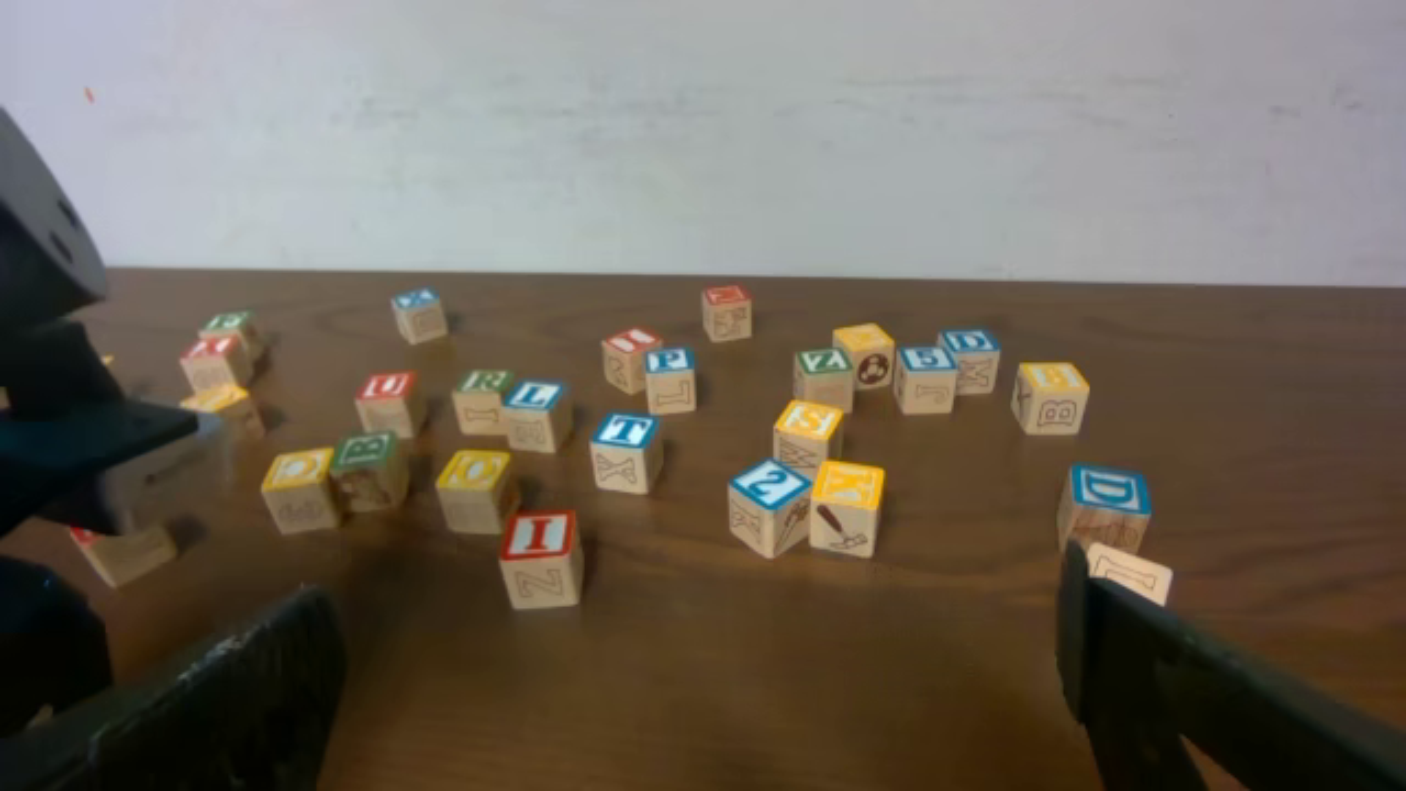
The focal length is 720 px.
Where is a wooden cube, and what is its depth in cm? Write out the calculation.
Position in the image: (539, 559)
Edge pixels: (542, 513), (542, 607)
Apparent size = 607 - 513 = 94 px
Physical size ≈ 4.1 cm
Distance = focal length × physical size / apparent size = 720 × 4.1 / 94 = 31.4 cm
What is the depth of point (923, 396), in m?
0.42
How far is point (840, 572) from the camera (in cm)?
32.4
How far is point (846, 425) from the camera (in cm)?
42.3
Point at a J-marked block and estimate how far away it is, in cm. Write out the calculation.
Position in the image: (770, 493)
Edge pixels: (768, 460), (768, 556)
Apparent size = 556 - 460 = 96 px
Physical size ≈ 4.5 cm
Distance = focal length × physical size / apparent size = 720 × 4.5 / 96 = 33.8 cm
